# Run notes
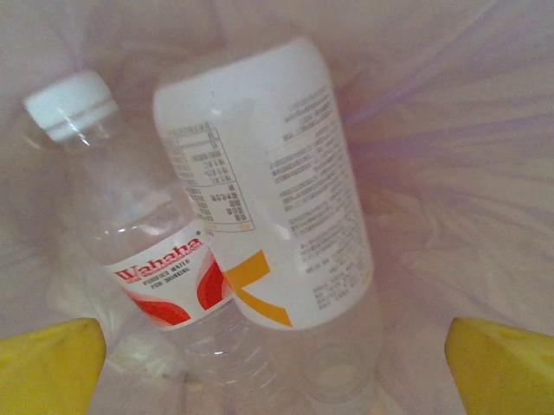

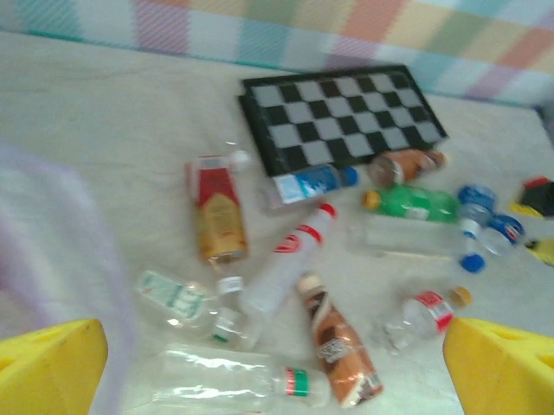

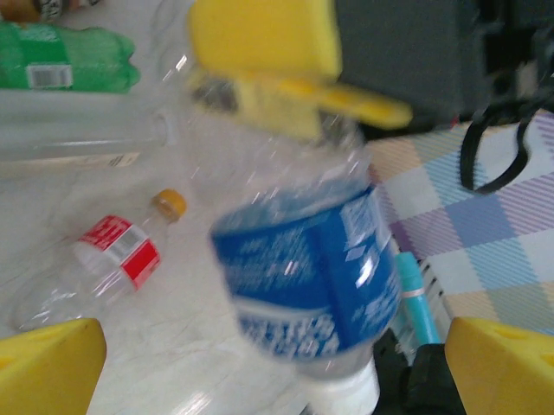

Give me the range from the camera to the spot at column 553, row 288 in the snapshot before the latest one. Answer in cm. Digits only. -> 60.0
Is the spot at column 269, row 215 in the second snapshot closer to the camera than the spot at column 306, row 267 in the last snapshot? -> Nope.
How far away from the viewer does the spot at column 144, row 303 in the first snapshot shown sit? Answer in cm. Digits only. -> 16.6
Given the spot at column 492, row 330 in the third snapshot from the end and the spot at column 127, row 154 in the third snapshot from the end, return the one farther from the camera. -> spot at column 127, row 154 in the third snapshot from the end
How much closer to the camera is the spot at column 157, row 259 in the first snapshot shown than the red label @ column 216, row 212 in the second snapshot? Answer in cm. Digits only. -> 27.4
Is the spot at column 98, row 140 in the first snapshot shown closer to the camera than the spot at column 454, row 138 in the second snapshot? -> Yep.
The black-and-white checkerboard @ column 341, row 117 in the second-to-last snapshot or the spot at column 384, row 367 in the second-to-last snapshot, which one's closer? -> spot at column 384, row 367 in the second-to-last snapshot
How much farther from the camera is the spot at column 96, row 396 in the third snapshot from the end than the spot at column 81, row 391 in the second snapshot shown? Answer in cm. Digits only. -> 18.0
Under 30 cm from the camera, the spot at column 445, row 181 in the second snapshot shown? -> Nope.
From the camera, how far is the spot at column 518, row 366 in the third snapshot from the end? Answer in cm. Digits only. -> 6.8
